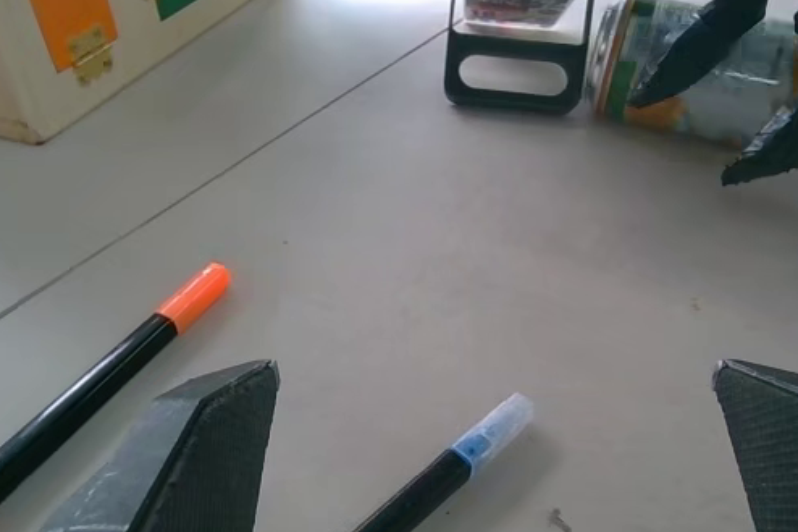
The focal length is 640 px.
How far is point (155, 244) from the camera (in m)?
0.250
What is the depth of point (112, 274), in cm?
23.6
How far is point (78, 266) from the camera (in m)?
0.238
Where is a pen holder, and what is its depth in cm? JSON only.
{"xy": [522, 5], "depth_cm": 34.9}
